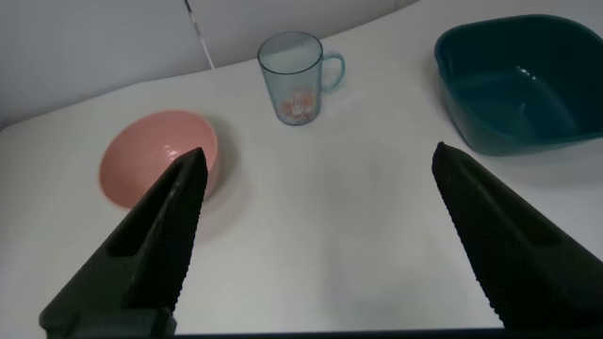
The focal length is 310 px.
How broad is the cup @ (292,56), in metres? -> 0.099 m
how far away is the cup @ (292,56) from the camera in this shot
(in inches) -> 17.0 in
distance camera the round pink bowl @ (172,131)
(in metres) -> 0.423 m
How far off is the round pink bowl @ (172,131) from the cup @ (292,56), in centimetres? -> 19.8 cm
